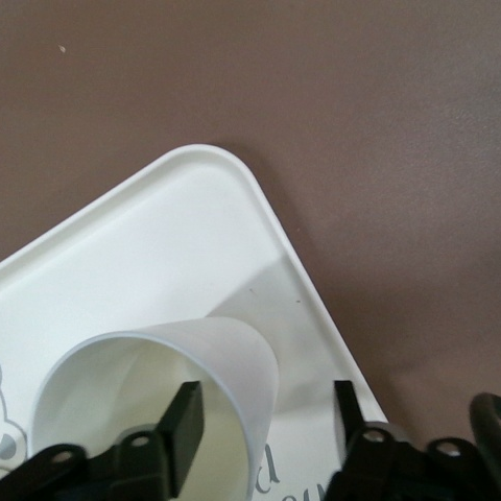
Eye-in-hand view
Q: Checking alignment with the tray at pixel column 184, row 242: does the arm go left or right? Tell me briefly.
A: My answer: left.
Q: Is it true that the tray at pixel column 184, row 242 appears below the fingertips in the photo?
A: No.
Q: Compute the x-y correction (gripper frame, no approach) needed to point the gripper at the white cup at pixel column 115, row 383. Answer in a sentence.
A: Slide 6.3cm to the left and 0.5cm up.
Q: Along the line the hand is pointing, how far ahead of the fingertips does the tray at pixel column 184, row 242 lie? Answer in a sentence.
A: That'd be 5.1cm.
